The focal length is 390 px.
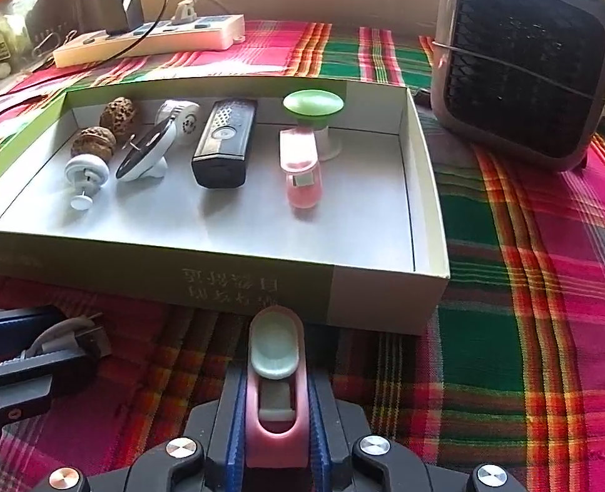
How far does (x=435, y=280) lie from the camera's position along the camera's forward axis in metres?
0.114

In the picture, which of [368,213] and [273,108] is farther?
[273,108]

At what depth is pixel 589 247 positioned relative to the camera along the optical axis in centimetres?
17.5

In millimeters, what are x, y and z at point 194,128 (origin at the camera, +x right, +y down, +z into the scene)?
(-66, -74, 224)

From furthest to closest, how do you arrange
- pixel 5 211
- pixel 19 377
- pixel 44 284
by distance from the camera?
pixel 5 211, pixel 44 284, pixel 19 377

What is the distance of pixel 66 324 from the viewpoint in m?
0.120

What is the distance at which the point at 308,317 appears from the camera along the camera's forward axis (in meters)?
0.136

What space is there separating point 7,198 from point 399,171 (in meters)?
0.236

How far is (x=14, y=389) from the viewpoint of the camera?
3.47 inches

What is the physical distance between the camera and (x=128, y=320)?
14.0 cm

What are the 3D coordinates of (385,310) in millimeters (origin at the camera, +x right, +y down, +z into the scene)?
(28, 22, 128)

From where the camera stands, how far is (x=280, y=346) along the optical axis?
0.111 meters

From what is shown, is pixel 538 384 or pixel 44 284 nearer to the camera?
pixel 538 384

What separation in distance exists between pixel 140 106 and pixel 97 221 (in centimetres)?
10.0

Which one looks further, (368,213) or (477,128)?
(477,128)

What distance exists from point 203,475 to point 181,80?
22.4 cm

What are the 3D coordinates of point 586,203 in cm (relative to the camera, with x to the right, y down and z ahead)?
(18.8, -3.2, 20.3)

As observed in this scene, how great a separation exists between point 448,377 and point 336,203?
0.098m

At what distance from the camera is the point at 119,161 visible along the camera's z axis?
215mm

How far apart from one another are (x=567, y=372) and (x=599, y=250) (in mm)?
94

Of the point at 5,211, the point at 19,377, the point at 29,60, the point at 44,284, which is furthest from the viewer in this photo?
the point at 29,60

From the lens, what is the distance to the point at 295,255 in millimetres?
164

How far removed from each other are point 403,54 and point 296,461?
400 mm
